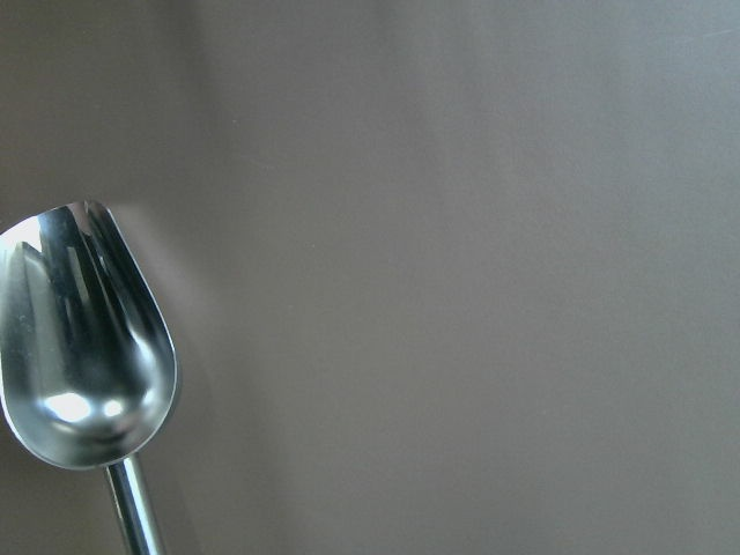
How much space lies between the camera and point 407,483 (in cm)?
34.5

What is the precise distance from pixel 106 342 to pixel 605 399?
0.306m

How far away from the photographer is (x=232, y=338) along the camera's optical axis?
0.330m

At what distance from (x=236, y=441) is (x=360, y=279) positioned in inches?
5.08

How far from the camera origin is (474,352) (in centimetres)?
33.7

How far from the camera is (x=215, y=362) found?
1.087 ft

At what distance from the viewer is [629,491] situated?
35.2 centimetres

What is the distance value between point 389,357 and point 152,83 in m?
0.216

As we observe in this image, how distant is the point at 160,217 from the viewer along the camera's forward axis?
0.320 m

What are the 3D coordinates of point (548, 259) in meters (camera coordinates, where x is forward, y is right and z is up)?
(0.332, 0.110, 0.010)

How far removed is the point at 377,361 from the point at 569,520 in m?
0.168

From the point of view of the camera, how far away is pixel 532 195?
327mm

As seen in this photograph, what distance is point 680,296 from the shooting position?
1.109 ft

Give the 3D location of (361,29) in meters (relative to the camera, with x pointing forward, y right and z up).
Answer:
(0.312, -0.006, 0.144)

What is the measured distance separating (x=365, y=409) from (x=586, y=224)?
0.180 metres

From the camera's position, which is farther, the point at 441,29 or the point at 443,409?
the point at 443,409

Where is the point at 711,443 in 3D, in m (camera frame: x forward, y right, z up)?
(0.350, 0.224, -0.110)

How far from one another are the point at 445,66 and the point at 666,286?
19.4cm

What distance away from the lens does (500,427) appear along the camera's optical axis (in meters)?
0.343

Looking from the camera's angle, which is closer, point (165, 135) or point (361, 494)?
point (165, 135)
